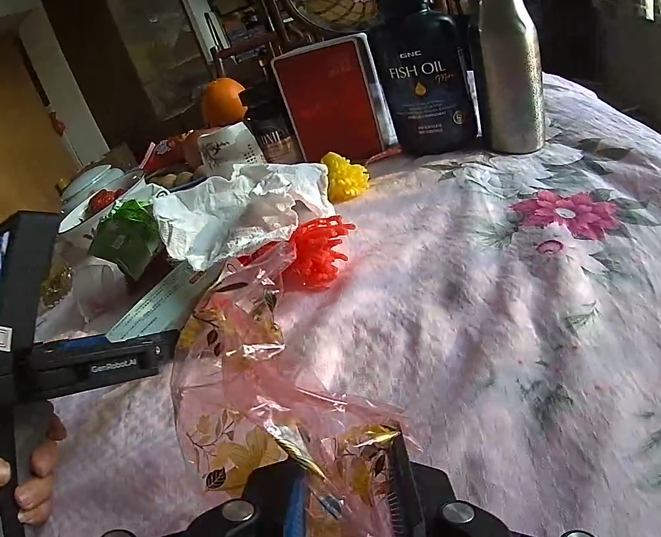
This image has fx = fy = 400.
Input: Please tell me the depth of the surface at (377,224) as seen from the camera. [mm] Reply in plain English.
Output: From the lens, the surface at (377,224) is about 324 mm away.
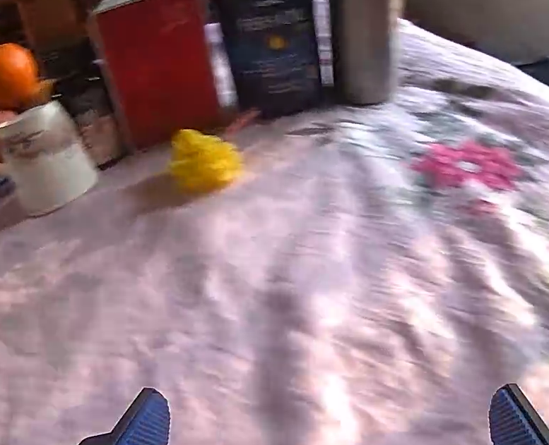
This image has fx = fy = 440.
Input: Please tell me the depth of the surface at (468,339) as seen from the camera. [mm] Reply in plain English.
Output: From the lens, the surface at (468,339) is about 199 mm away.
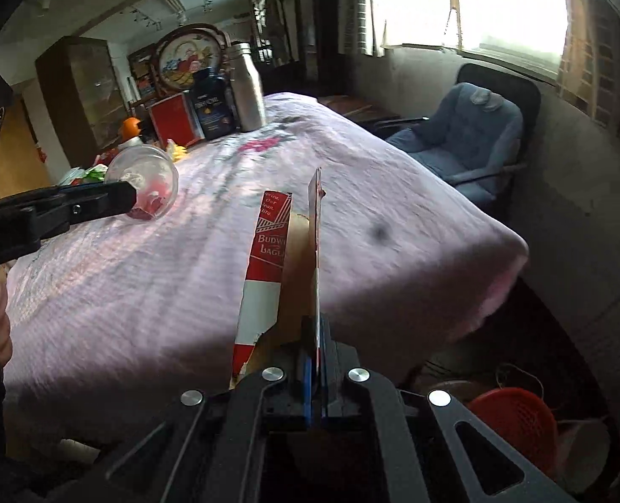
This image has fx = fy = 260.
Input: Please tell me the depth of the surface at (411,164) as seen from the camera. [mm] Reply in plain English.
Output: From the lens, the surface at (411,164) is about 289 mm away.
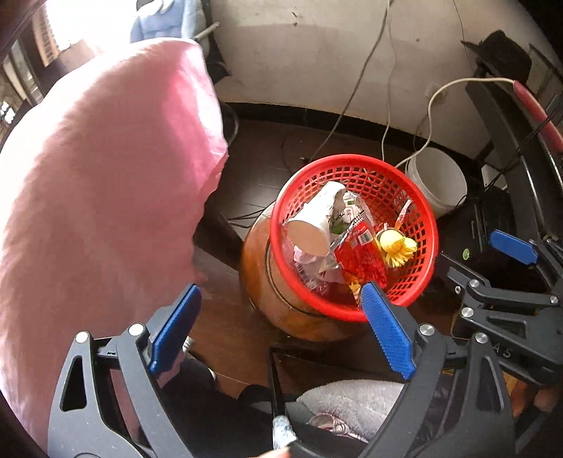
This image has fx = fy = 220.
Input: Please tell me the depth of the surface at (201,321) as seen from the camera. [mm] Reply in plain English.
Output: From the lens, the surface at (201,321) is about 737 mm away.
